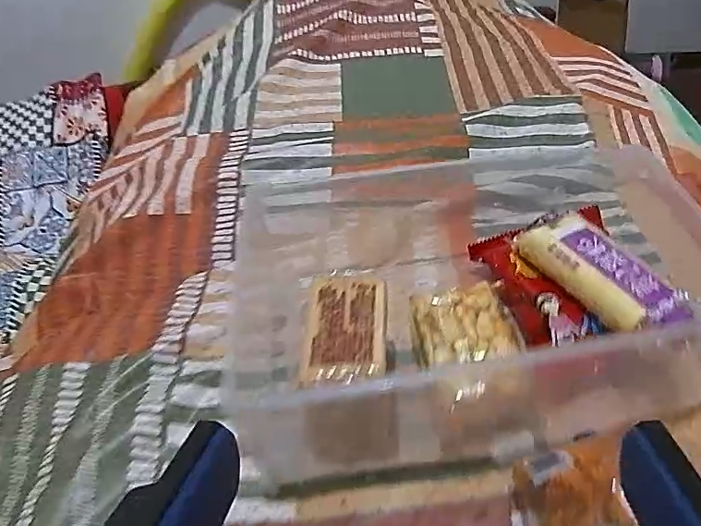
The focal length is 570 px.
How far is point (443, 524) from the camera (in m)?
0.236
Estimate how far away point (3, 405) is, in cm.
28.7
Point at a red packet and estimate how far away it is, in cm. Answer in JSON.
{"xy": [527, 290], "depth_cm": 31.3}
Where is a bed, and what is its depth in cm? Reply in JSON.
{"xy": [403, 115], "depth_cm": 51.6}
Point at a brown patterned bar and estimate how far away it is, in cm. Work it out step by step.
Location: (343, 328)
Endpoints: (305, 329), (386, 329)
Span in pixels = 386 - 305 = 81 px
Physical span ≈ 3.8 cm
Distance = focal length · physical span / span in pixels = 570 · 3.8 / 81 = 26.7 cm
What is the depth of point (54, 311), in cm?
38.8
